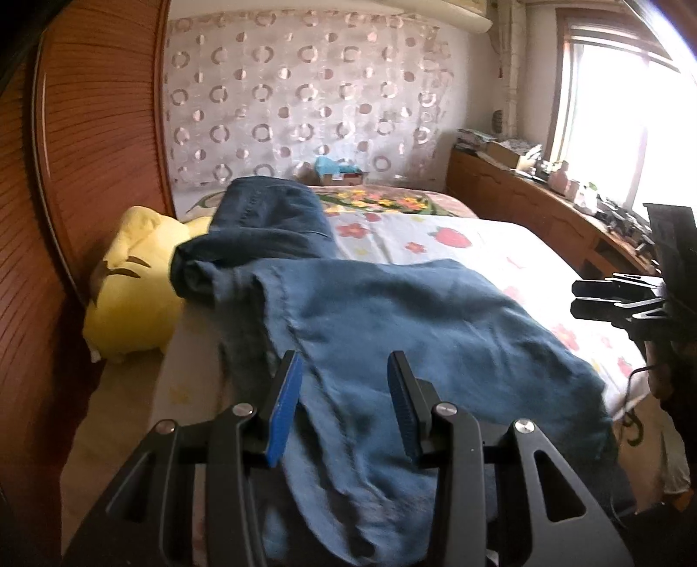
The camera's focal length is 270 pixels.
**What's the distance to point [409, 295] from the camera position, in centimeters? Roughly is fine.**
23 cm

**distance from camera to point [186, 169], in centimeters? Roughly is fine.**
161 cm

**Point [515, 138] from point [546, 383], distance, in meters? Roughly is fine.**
2.23 m

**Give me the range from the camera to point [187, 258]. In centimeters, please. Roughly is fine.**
22 cm

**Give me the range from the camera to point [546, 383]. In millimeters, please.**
175 mm

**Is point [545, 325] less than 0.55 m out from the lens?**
yep

